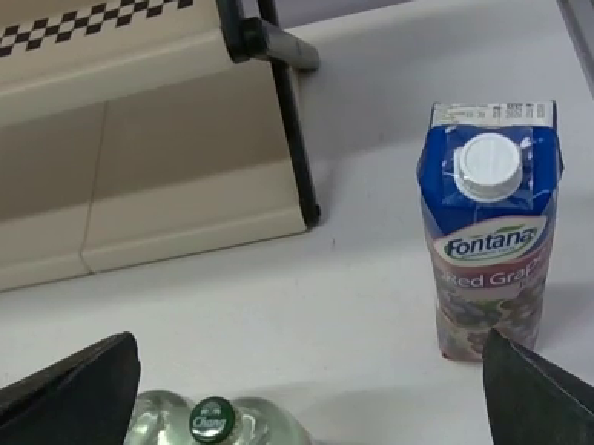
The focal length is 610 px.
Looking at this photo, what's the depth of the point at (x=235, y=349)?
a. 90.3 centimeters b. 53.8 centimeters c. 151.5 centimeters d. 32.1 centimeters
b
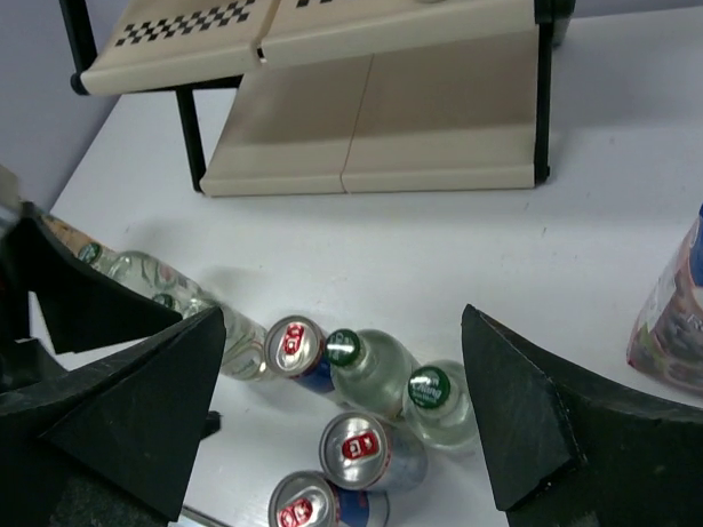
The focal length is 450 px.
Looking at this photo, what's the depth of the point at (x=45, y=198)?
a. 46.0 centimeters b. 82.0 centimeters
b
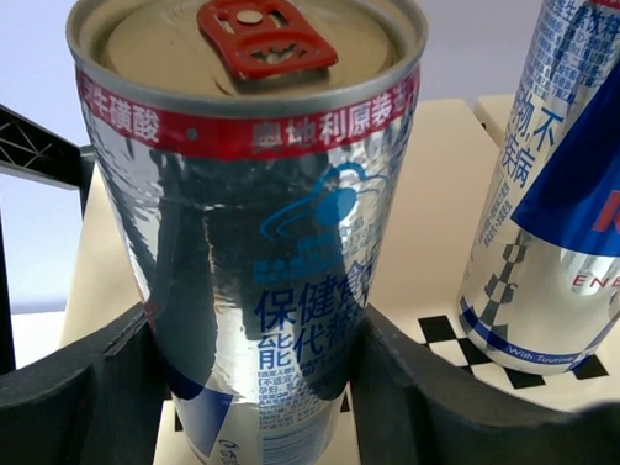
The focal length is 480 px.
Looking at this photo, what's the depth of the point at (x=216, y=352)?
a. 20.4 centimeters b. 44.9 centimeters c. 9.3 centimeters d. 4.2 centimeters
c
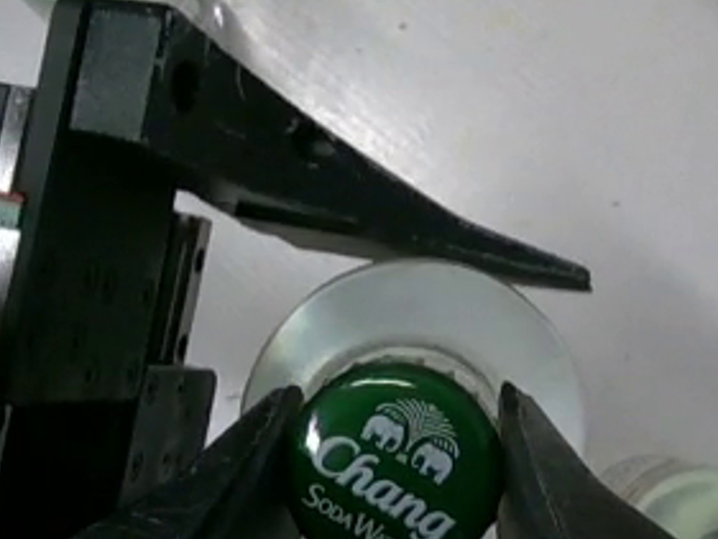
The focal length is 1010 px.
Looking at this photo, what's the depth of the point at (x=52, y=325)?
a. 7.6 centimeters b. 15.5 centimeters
b
